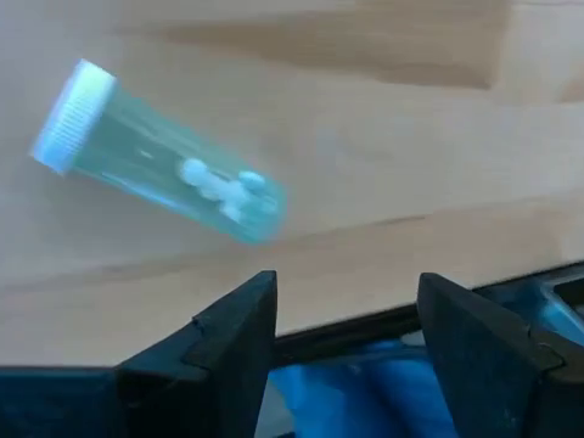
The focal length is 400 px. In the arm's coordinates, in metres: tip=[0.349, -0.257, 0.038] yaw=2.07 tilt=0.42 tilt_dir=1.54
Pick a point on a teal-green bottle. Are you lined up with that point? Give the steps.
Teal-green bottle: pixel (106, 139)
Spot straight below the gripper: (296, 205)
Error right in the image ≈ -0.058 m
Error up in the image ≈ 0.035 m
Image right, in the arm's axes = (cos(yaw), sin(yaw)) = (cos(2.07), sin(2.07)) = (-0.479, 0.878)
Image up, in the arm's axes = (-sin(yaw), cos(yaw)) = (-0.878, -0.479)
Move = error right × image right + error up × image up = -0.058 × (-0.479, 0.878) + 0.035 × (-0.878, -0.479) = (-0.003, -0.068) m
Goal = tip + move = (0.349, -0.257) + (-0.003, -0.068) = (0.346, -0.325) m
Distance to move = √((-0.003)² + (-0.068)²) = 0.068 m
Lined up (within 0.02 m)? 0.068 ≥ 0.02, so no
